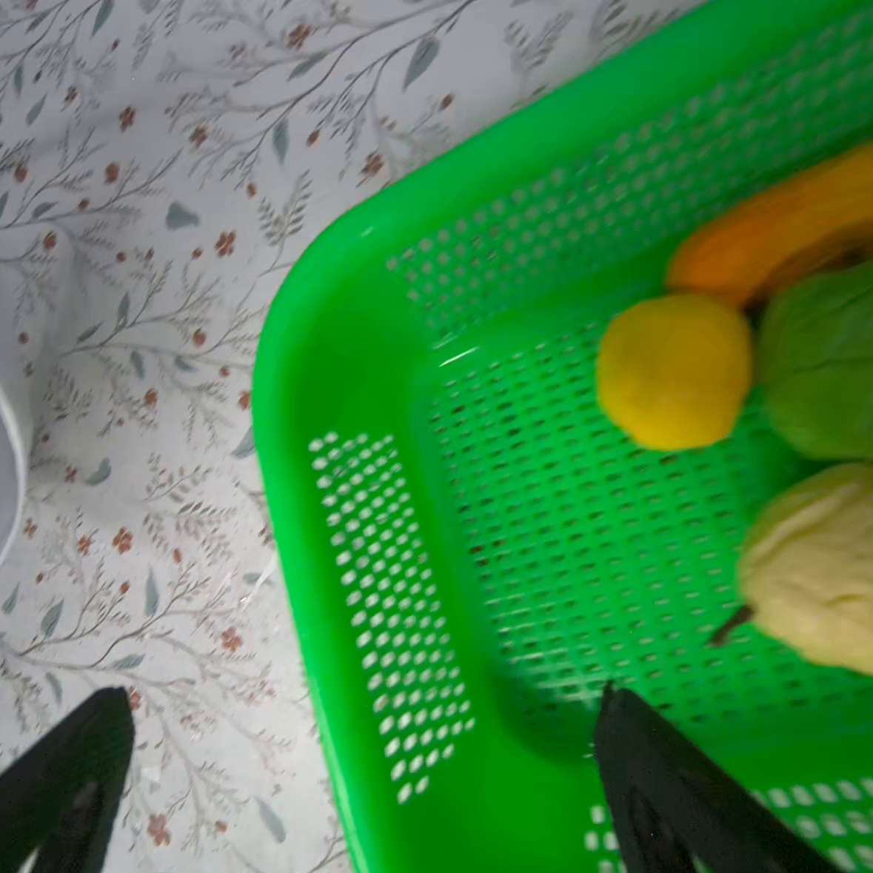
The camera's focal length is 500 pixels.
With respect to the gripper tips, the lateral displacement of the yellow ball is 4.5 inches right.
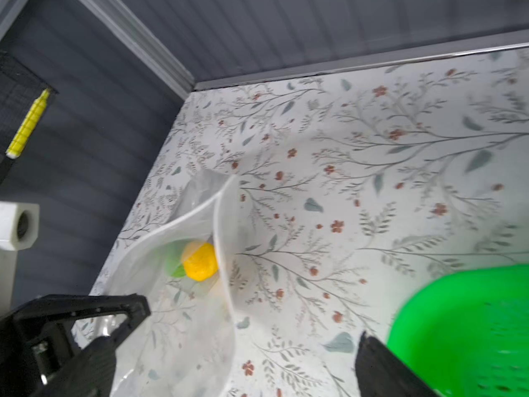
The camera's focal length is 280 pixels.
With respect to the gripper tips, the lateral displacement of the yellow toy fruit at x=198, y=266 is 2.0 inches left.
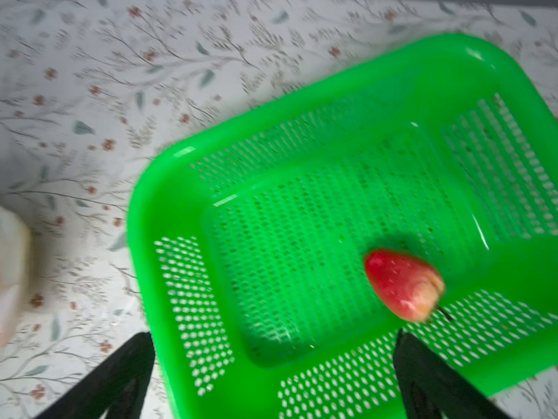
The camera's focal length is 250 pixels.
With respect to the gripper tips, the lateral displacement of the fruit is 5.0 inches right.
